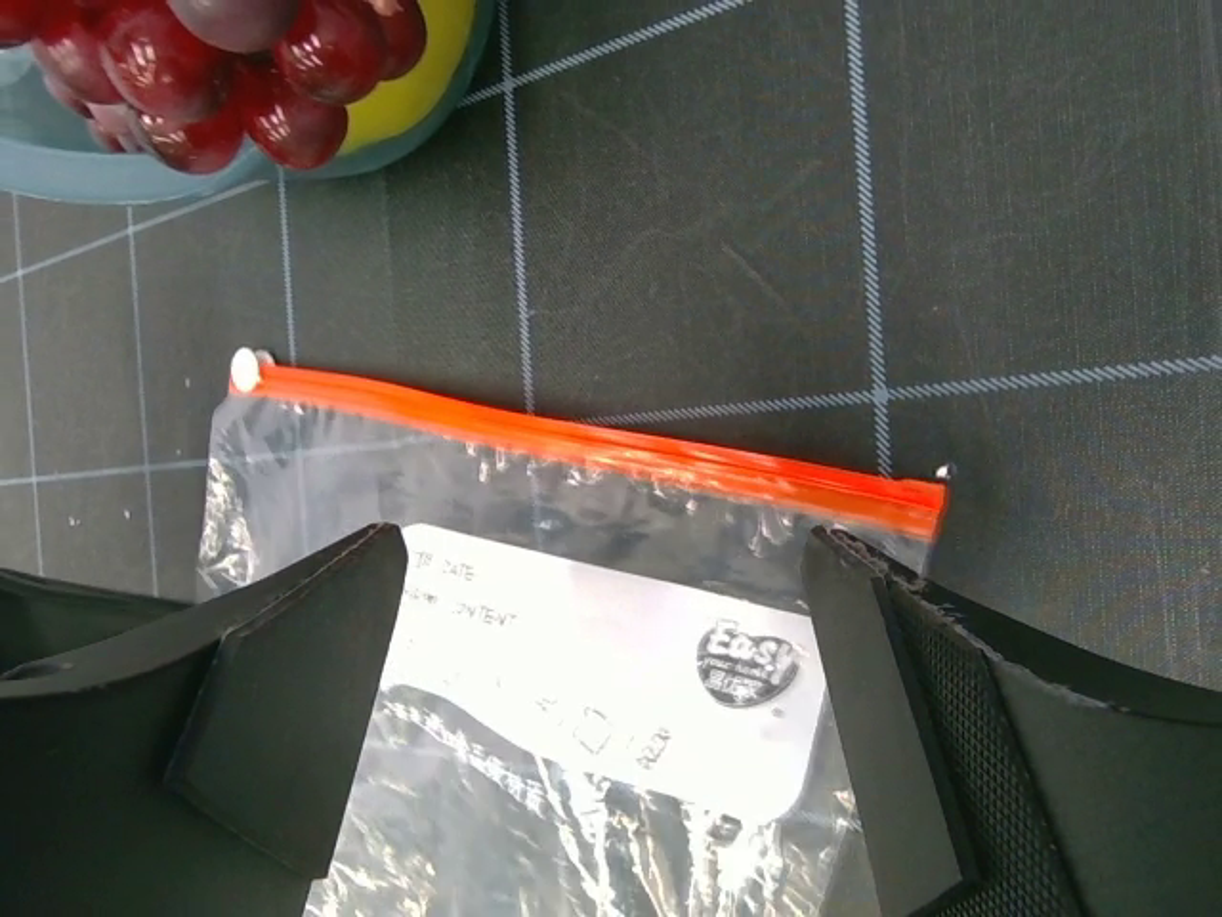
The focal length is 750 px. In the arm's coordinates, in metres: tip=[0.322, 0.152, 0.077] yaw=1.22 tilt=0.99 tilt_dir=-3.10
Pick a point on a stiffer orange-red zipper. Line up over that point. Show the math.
Stiffer orange-red zipper: pixel (905, 507)
Going straight down, the gripper lands at: (718, 526)
Gap right in the picture ~ 0.048 m
Gap up in the picture ~ 0.007 m
Picture right, in the arm's axes = (cos(yaw), sin(yaw)) = (cos(1.22), sin(1.22)) = (0.344, 0.939)
Picture up, in the arm's axes = (-sin(yaw), cos(yaw)) = (-0.939, 0.344)
Move = gap right * picture right + gap up * picture up = 0.048 * (0.344, 0.939) + 0.007 * (-0.939, 0.344) = (0.010, 0.047) m
Target = tip + move = (0.322, 0.152) + (0.010, 0.047) = (0.332, 0.199) m
Distance to move = sqrt(0.010**2 + 0.047**2) = 0.048 m
Lined up already (within 0.02 m)? 0.048 >= 0.02, so no
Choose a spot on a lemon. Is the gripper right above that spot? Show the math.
Lemon: pixel (401, 104)
Going straight down, the gripper lands at: (718, 526)
Gap right in the picture ~ -0.079 m
Gap up in the picture ~ 0.118 m
Picture right, in the arm's axes = (cos(yaw), sin(yaw)) = (cos(1.22), sin(1.22)) = (0.344, 0.939)
Picture up, in the arm's axes = (-sin(yaw), cos(yaw)) = (-0.939, 0.344)
Move = gap right * picture right + gap up * picture up = -0.079 * (0.344, 0.939) + 0.118 * (-0.939, 0.344) = (-0.138, -0.034) m
Target = tip + move = (0.322, 0.152) + (-0.138, -0.034) = (0.184, 0.118) m
Distance to move = sqrt((-0.138)**2 + (-0.034)**2) = 0.142 m
Lined up (within 0.02 m)? 0.142 >= 0.02, so no
